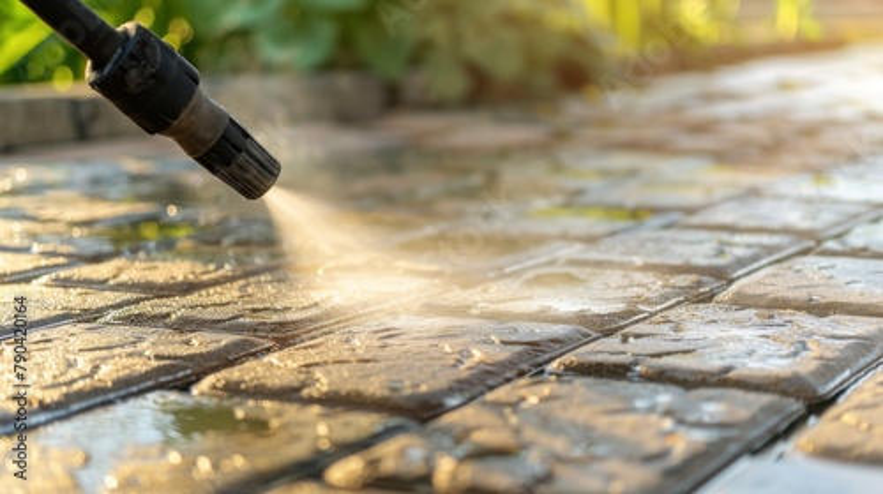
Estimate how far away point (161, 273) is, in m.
2.65
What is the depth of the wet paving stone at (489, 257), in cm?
288.1
